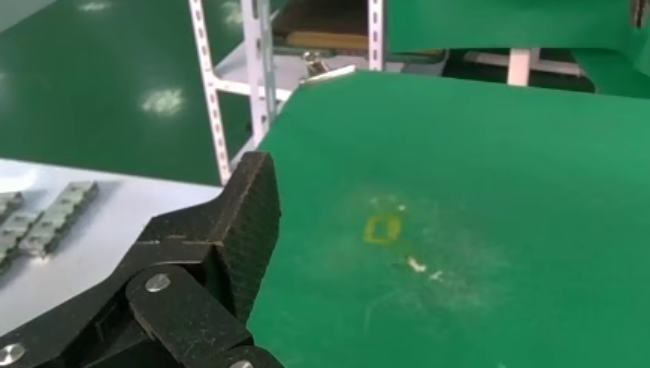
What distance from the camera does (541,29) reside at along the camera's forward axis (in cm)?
135.9

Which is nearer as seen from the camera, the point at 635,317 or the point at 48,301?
the point at 635,317

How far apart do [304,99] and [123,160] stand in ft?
5.09

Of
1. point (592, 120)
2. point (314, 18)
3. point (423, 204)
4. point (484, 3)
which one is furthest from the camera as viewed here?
point (314, 18)

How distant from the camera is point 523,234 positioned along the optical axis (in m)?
0.58

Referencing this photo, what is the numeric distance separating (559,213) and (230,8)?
2638 millimetres

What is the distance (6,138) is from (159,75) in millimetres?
569

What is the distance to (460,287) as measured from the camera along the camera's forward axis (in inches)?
21.19

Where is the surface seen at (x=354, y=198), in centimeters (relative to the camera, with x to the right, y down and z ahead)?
(3.1, 1.3, 63.9)

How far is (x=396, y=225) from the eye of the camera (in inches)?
23.80

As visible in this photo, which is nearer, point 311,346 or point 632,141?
point 311,346

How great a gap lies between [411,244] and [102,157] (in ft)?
5.98

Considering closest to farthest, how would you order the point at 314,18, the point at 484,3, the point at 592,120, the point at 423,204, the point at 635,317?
the point at 635,317 < the point at 423,204 < the point at 592,120 < the point at 484,3 < the point at 314,18

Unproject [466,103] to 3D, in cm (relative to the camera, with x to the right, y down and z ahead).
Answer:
(17.2, -9.6, 76.7)

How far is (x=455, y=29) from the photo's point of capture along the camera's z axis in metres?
1.39

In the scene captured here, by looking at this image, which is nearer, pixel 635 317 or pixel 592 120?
pixel 635 317

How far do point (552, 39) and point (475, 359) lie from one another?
42.10 inches

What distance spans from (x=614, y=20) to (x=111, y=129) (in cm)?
170.8

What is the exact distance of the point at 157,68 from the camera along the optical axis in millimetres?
2685

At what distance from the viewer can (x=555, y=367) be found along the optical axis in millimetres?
471

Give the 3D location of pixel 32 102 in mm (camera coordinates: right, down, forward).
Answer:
(-1032, -300, 2516)

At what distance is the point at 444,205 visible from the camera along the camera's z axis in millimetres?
624

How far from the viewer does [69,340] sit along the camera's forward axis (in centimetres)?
10.5
